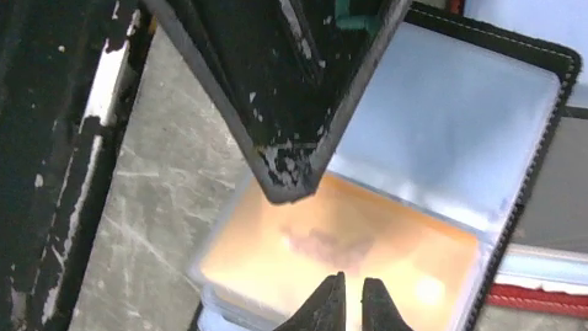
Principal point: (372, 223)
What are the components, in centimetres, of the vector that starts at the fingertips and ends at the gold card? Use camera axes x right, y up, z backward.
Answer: (-0.4, 1.6, -4.1)
